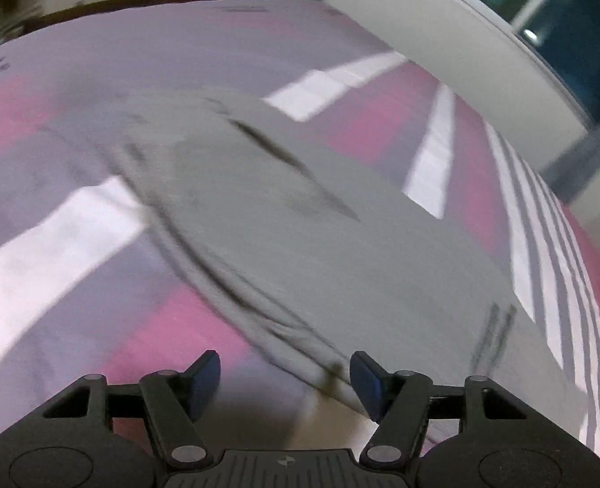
Question: The point at [423, 285] and the point at [19, 173]: which is further from the camera?
Answer: The point at [423, 285] is more distant.

Question: How far into the scene is the point at [435, 397], counting from the camera?
Answer: Its depth is about 3.4 inches.

Question: What is the distance between the point at [494, 169] and the point at [423, 285], measured point to point?
Answer: It comes to 23.6 inches.

Question: Which is the far one, the point at [353, 134] or the point at [494, 169]?
Answer: My answer is the point at [494, 169].

Question: From where this photo was taken, how far away is the point at [63, 73]?
Answer: 10.3 inches, roughly.

